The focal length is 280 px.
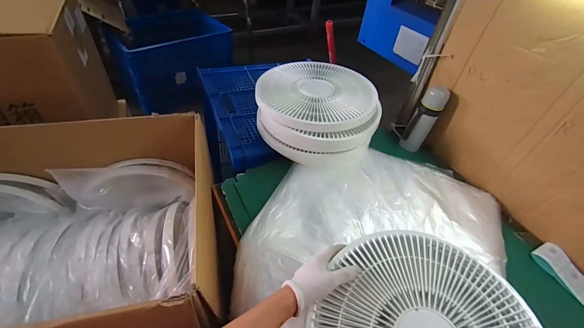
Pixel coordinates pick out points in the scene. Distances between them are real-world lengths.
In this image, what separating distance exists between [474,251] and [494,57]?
0.485 m

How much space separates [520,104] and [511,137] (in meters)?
0.091

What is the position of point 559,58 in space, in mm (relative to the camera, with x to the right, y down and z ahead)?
(579, -228, 607)

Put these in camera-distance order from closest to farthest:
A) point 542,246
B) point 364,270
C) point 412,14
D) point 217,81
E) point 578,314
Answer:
point 364,270, point 578,314, point 542,246, point 217,81, point 412,14

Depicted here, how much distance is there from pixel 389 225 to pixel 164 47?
6.817 ft

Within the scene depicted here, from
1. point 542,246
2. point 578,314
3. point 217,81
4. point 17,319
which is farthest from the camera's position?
point 217,81

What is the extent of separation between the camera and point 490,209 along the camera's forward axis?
2.473 ft

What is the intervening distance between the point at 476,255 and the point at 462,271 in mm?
227

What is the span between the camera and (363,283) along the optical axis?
45.1cm

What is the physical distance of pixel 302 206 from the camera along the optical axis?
691 millimetres

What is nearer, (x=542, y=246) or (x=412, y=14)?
(x=542, y=246)

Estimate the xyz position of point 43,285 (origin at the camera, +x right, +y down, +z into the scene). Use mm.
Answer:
(-474, 232, 535)

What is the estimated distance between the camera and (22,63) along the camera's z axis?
29.97 inches

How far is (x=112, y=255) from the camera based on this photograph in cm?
60.7

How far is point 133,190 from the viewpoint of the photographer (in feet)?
2.471

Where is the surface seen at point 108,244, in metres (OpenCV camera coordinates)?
(-0.413, 0.181, 0.632)

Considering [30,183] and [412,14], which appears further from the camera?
[412,14]

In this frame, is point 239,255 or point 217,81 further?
point 217,81

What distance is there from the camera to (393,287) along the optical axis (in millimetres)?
452

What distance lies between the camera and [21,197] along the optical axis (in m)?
0.735

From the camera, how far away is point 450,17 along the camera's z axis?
2.504 feet

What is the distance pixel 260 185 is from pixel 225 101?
1.364ft

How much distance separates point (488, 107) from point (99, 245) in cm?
102.6
